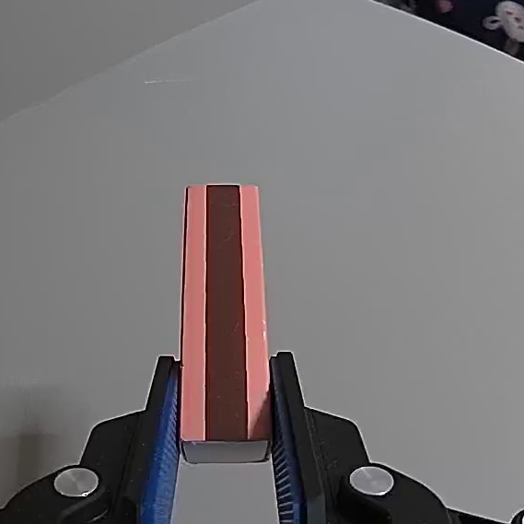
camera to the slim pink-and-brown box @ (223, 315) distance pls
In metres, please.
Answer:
0.120m
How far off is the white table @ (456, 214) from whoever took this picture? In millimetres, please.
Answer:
275mm
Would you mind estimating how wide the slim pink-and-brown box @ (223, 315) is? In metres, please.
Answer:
0.018m
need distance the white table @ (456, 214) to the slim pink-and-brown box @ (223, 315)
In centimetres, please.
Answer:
19.8cm
